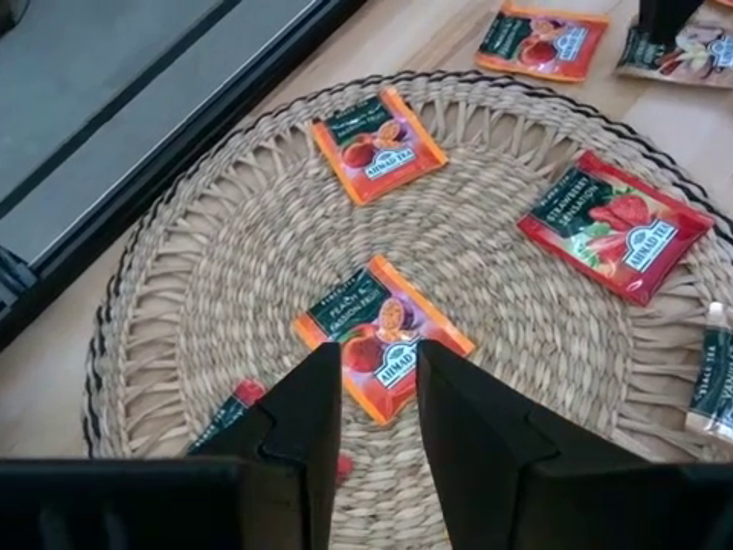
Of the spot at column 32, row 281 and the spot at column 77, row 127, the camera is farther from the spot at column 77, row 127.
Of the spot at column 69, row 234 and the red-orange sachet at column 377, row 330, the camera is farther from the spot at column 69, row 234.
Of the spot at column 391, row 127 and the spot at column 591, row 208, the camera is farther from the spot at column 391, row 127.
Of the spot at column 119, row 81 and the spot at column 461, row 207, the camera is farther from the spot at column 119, row 81.
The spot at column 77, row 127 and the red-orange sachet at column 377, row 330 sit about 1.875 metres from each other.
